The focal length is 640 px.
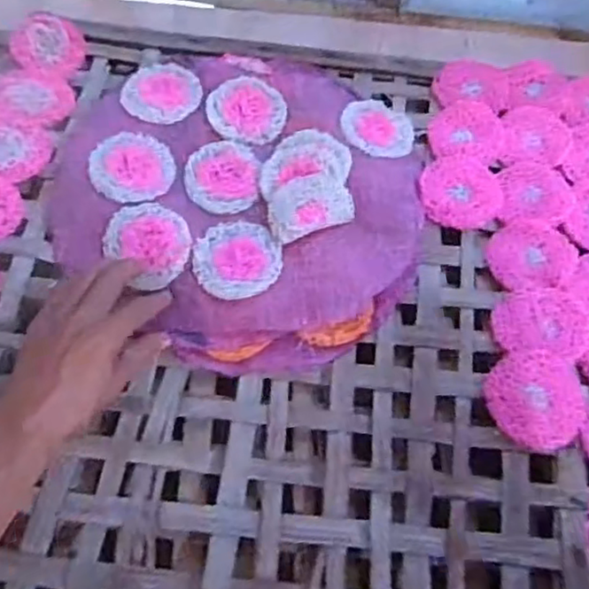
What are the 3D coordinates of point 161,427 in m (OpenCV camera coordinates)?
(-0.107, 0.105, 0.520)

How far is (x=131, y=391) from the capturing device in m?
0.530

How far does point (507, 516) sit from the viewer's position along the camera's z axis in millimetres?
492

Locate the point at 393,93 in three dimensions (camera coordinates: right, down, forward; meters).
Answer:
(0.107, -0.220, 0.679)

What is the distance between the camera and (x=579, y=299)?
1.826 feet

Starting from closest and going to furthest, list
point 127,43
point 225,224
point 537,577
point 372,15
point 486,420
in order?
point 537,577 < point 486,420 < point 225,224 < point 127,43 < point 372,15

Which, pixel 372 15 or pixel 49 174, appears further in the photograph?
pixel 372 15

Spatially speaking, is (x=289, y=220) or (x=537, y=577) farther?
(x=289, y=220)

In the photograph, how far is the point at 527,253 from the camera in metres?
0.587

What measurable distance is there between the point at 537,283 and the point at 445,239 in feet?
0.303

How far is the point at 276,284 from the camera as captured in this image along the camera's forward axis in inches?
22.06

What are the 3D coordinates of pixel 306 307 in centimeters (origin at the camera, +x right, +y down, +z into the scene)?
(1.0, 1.0, 55.0)

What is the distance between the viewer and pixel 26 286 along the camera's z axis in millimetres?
563

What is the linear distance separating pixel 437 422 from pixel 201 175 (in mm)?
309

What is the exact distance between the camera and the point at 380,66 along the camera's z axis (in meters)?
0.695

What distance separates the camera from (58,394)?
0.462m

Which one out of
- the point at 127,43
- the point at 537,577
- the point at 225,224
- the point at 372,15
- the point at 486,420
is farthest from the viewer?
the point at 372,15

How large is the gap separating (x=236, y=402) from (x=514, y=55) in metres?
0.557

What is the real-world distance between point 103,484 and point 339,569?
0.187 meters

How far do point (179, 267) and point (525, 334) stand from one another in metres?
0.306

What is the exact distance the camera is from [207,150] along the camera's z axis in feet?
2.015

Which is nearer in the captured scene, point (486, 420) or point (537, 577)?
point (537, 577)

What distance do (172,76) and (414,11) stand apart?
429mm
